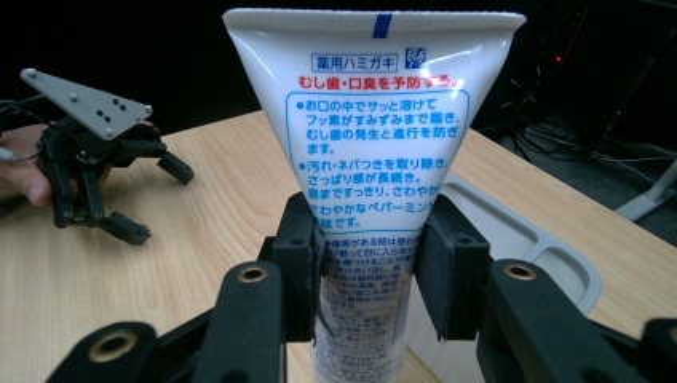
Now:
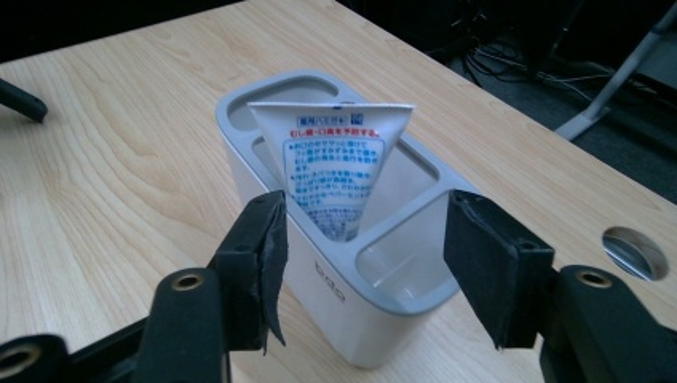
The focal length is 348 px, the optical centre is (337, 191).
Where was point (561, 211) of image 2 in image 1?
[635, 290]
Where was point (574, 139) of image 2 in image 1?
[637, 220]
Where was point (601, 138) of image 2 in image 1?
[668, 221]
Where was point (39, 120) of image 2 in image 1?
[185, 182]
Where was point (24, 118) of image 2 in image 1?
[174, 180]
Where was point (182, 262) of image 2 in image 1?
hidden
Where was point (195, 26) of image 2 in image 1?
hidden
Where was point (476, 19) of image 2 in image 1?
[526, 102]
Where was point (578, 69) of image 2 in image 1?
[636, 150]
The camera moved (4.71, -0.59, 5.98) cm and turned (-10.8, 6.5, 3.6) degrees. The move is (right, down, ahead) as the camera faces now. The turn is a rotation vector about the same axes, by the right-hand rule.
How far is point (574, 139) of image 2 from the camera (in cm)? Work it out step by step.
Same point in image 1: (637, 220)
Lens distortion: small
Corrected for the turn = (637, 220) rotated by (10.8, -6.5, -3.6) degrees = (575, 138)
Shift in x = 575 - 574 = 1 px, too small to triangulate
Depth by eye ≈ 141.0 cm
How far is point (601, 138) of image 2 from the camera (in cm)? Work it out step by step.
Same point in image 1: (668, 221)
Lens distortion: small
Corrected for the turn = (668, 221) rotated by (10.8, -6.5, -3.6) degrees = (601, 137)
Shift in y = 137 - 138 = -1 px, too small to triangulate
Depth by eye ≈ 143.5 cm
